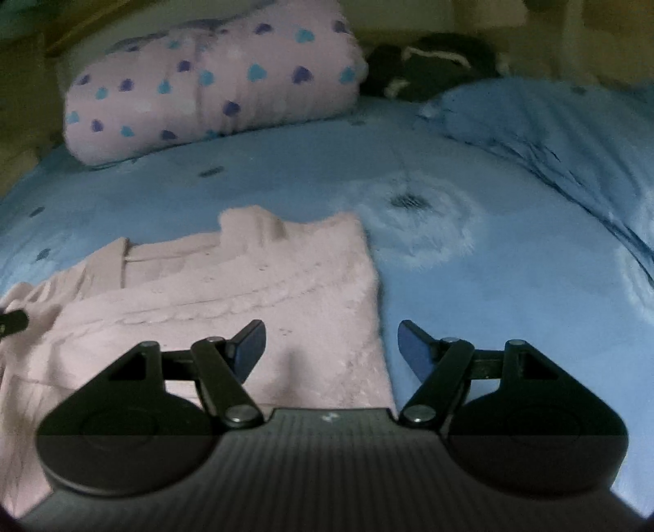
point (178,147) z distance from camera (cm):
69
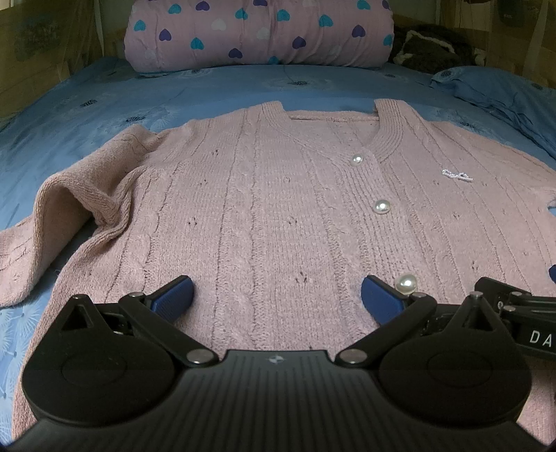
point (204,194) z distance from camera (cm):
21
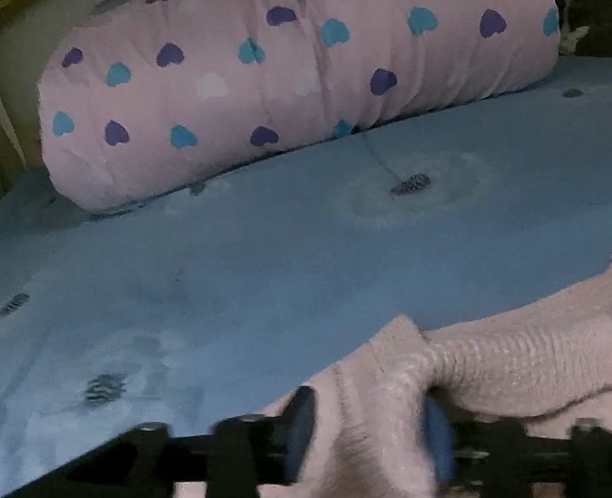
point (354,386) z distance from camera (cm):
23
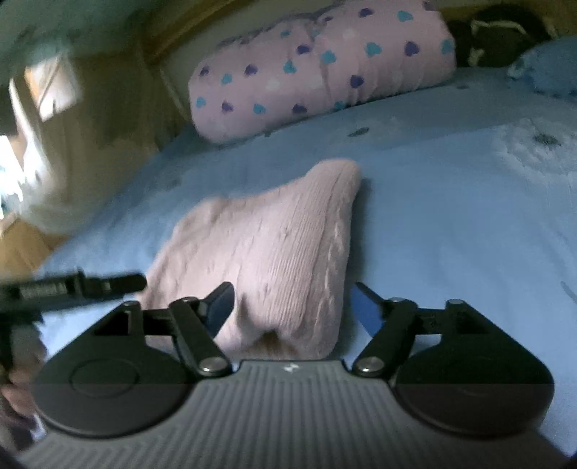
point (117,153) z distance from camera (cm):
108
